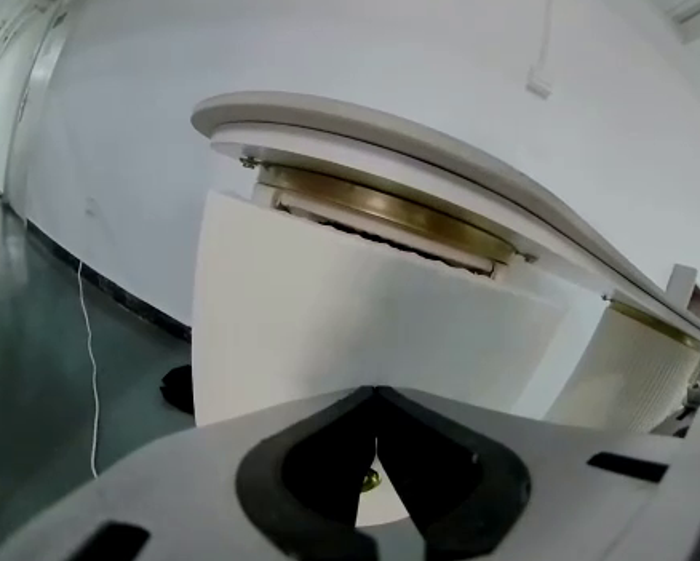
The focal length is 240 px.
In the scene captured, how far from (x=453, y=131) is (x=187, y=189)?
0.943m

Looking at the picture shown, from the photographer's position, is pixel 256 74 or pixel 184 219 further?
pixel 184 219

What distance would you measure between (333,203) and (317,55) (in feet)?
2.635

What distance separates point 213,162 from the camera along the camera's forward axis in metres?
0.748

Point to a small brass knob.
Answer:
(368, 480)

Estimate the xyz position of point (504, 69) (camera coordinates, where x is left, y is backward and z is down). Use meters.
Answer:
(-0.494, -0.534, -0.699)

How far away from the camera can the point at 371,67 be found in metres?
0.603

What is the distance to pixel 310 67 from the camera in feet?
2.057

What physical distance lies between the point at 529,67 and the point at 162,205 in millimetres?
1452

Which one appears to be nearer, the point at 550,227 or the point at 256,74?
the point at 550,227

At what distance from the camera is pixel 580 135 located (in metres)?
0.540

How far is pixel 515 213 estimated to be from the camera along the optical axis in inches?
4.89

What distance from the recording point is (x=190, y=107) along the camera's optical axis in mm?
708

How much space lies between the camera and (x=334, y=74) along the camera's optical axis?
0.624 meters

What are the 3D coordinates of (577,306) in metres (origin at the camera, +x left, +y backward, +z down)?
(-0.810, -0.649, 0.102)

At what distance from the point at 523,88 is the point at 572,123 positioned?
0.733 feet

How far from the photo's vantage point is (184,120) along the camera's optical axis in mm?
723

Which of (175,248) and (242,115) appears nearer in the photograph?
(242,115)
